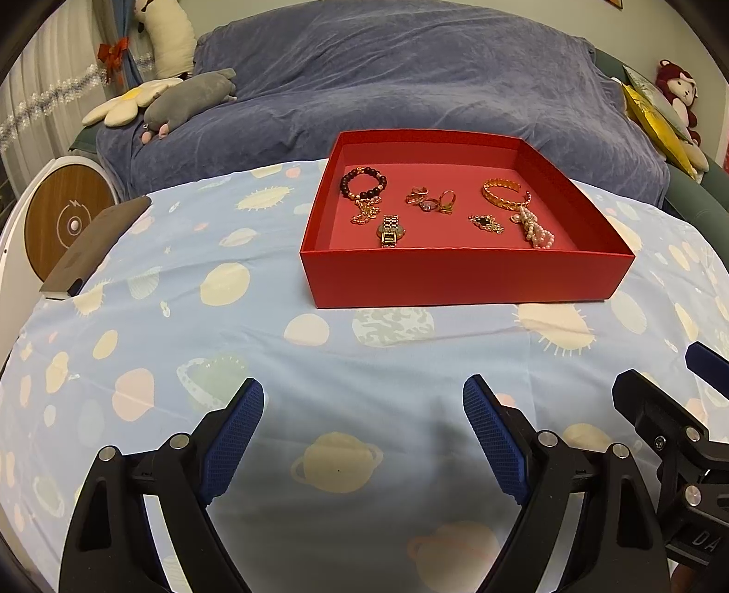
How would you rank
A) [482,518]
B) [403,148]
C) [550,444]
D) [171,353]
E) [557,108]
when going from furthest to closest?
[557,108] → [403,148] → [171,353] → [482,518] → [550,444]

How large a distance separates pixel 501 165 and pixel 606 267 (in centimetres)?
23.5

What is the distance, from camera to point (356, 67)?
2.742ft

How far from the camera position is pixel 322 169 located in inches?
13.52

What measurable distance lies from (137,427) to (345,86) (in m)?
1.105

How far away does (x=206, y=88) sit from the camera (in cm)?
78.2

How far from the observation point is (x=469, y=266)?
0.524 feet

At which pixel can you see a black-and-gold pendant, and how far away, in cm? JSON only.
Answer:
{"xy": [487, 223], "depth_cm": 24.4}

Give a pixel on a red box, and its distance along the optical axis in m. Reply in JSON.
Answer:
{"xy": [464, 280], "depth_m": 0.168}

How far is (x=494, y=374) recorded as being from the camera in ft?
0.498

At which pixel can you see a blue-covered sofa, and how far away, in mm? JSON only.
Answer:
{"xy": [386, 87], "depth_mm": 757}

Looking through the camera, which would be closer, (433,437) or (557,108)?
(433,437)

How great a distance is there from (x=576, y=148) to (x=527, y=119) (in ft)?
0.592

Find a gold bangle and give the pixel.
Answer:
(504,193)

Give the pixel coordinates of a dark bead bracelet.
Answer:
[363, 181]

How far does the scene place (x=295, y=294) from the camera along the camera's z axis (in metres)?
0.202

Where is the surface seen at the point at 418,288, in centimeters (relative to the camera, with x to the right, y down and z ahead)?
(3.3, -0.5, 17.5)

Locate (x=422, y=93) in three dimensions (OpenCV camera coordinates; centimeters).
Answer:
(17.2, -60.9, 69.3)

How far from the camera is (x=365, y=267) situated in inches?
6.40

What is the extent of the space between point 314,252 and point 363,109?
69.9 centimetres

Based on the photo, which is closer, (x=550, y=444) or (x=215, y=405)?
(x=550, y=444)

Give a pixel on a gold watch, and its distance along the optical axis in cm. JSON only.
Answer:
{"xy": [390, 230], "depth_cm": 22.9}

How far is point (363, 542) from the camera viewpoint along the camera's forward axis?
0.316 feet
